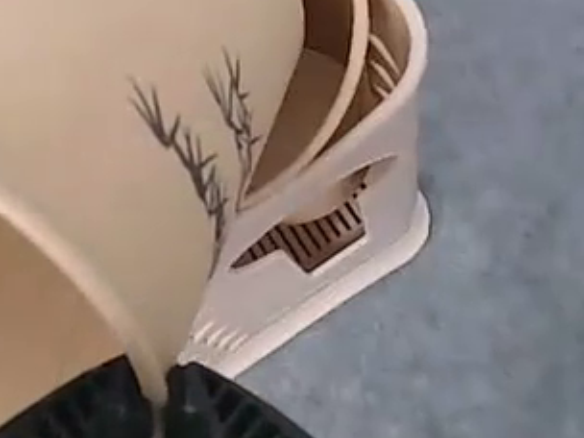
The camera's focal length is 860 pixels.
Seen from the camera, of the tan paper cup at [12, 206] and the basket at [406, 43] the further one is the basket.
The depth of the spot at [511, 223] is 12.8 inches.
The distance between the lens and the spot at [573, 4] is 13.5 inches.
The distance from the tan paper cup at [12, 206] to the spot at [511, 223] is 10.0 inches.
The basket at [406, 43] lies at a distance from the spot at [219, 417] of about 3.5 inches.
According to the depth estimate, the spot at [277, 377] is 12.8 inches from the camera.
